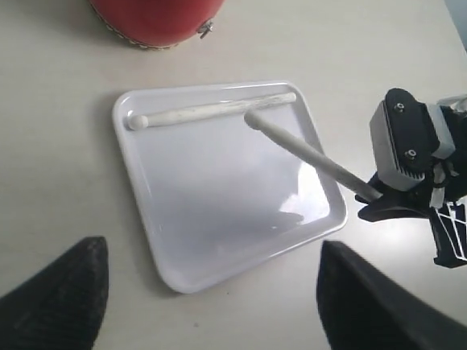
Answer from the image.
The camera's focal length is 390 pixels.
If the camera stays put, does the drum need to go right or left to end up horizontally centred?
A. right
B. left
A
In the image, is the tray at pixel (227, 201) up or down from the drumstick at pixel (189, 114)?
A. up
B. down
B
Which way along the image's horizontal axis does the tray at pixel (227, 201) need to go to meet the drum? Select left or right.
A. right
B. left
B
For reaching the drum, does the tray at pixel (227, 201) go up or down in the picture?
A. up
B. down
A
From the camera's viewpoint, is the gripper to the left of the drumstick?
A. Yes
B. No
B
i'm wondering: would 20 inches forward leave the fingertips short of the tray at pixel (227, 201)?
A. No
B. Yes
A
